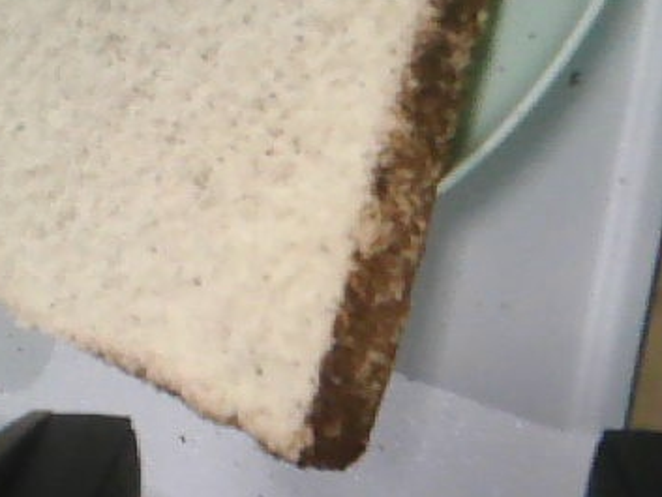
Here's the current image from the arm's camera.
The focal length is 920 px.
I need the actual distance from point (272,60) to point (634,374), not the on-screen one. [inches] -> Approximately 3.5 inches.
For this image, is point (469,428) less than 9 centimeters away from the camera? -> No.
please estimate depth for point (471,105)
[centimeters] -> Approximately 17.3 centimeters.
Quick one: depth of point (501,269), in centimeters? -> Approximately 18.1 centimeters.
